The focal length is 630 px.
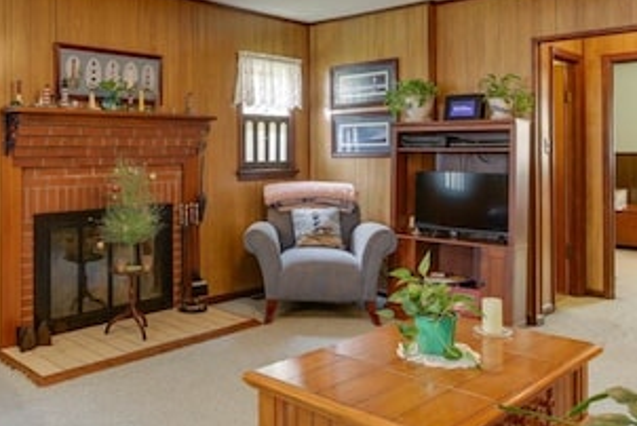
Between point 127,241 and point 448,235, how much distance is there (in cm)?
246

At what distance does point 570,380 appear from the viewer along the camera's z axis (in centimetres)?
265

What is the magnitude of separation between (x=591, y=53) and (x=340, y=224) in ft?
8.68

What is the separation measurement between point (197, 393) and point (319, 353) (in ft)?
3.77

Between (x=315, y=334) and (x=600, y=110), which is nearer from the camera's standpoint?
(x=315, y=334)

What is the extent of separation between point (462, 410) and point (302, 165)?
420 centimetres

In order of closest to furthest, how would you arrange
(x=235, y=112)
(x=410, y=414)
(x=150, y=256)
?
(x=410, y=414)
(x=150, y=256)
(x=235, y=112)

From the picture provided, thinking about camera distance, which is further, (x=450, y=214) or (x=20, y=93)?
(x=450, y=214)

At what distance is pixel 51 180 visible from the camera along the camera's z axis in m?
3.98

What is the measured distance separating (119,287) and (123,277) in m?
0.08

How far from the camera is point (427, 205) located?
17.1ft

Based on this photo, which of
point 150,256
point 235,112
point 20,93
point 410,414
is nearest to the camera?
point 410,414

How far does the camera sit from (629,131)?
29.7ft

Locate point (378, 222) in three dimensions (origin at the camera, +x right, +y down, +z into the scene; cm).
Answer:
(48, 6, 559)

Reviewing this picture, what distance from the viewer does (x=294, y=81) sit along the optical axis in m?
5.76

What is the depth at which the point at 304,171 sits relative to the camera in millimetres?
6065

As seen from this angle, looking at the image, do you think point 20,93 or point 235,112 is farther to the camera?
point 235,112

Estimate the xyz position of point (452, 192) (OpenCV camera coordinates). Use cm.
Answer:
(99, -18, 507)

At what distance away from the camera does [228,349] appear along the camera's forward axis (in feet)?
13.4

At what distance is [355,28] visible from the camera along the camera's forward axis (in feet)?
18.6

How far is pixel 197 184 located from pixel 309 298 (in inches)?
48.7

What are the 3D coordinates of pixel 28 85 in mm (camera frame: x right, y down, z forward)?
(-1912, -838, 3836)

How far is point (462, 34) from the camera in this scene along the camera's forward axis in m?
5.24
